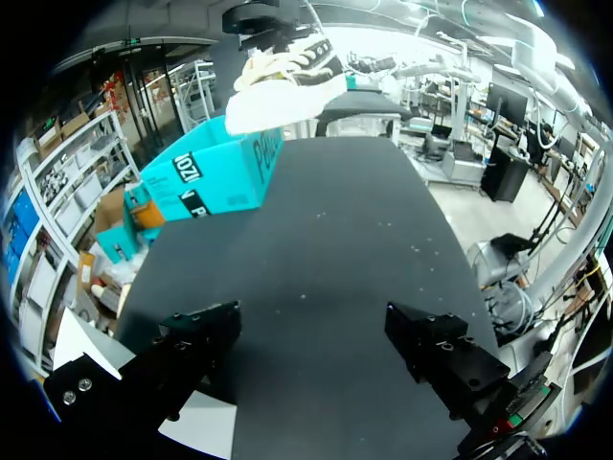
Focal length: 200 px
Q: What's the distance to the surface at (252, 172) from the camera position, in millimetres? Just the number.
A: 373
Q: How far does the camera sit from the surface at (196, 228), in millimetres? Just the number.
A: 405
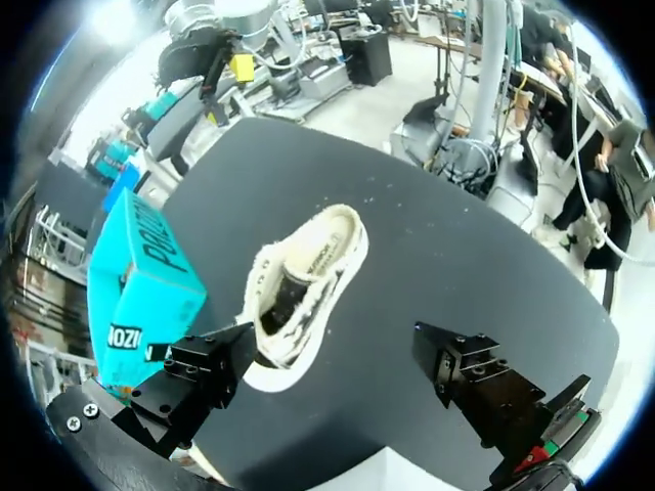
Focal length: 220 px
Q: What's the distance to the surface at (376, 434) from the camera position, in millimetres? Just the number.
A: 199
Q: How far does the camera sit from the surface at (487, 310), in millimetres? Just the number.
A: 221
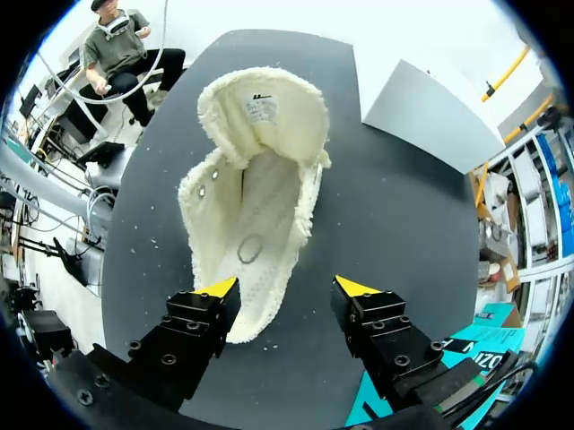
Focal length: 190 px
Q: What's the distance to the surface at (404, 196) from the camera position, in millimetres? Just the number.
A: 244
Q: How far does the camera sit from the surface at (330, 246), in millimetres? Just the number.
A: 214
